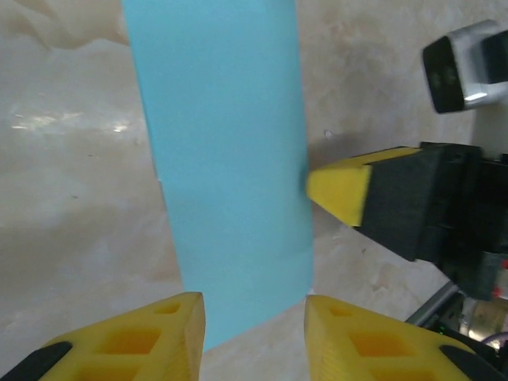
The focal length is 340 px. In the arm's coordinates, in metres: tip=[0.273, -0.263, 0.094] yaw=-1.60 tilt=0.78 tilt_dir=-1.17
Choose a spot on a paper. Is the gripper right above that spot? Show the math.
Paper: pixel (215, 44)
Going straight down, the gripper lands at: (137, 242)
Offset right in the image ≈ 0.041 m
Offset up in the image ≈ 0.092 m
Image right, in the arm's axes = (cos(yaw), sin(yaw)) = (cos(-1.60), sin(-1.60)) = (-0.029, -1.000)
Image up, in the arm's axes = (-sin(yaw), cos(yaw)) = (1.000, -0.029)
Move = offset right * image right + offset up * image up = 0.041 * (-0.029, -1.000) + 0.092 * (1.000, -0.029) = (0.091, -0.044) m
New position = tip + move = (0.273, -0.263) + (0.091, -0.044) = (0.364, -0.307) m
Length of the move = sqrt(0.091^2 + (-0.044)^2) = 0.101 m
Lined up (within 0.02 m)? 0.101 >= 0.02, so no
